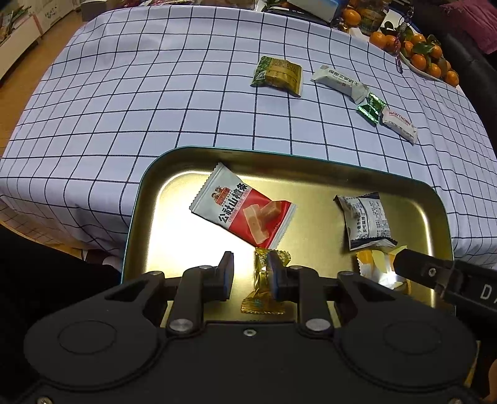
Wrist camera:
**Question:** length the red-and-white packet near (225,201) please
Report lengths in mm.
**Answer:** 79

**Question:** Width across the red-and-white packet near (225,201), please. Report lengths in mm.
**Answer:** 40

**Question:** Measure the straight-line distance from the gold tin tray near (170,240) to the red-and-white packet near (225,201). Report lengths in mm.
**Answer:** 57

